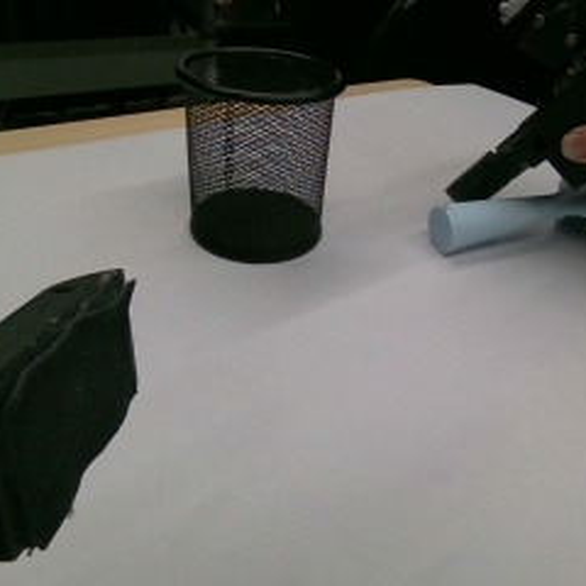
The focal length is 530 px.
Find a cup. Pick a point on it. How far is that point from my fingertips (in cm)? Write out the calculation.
Where the fingertips would meet: pixel (385, 302), depth: about 11.2 cm
Cup: pixel (269, 179), depth: about 28.1 cm
Ahead = object depth - fingertip depth = 28.1 - 11.2 = 16.9 cm
Right of the fingertips: about -4.6 cm
Down from the fingertips: about -6.2 cm
Straight-line distance = sqrt(ahead^2 + right^2 + down^2) = sqrt(16.9^2 + (-4.6)^2 + (-6.2)^2) = 18.6 cm
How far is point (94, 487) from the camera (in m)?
0.190
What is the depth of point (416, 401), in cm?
24.1
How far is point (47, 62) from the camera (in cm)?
140.9
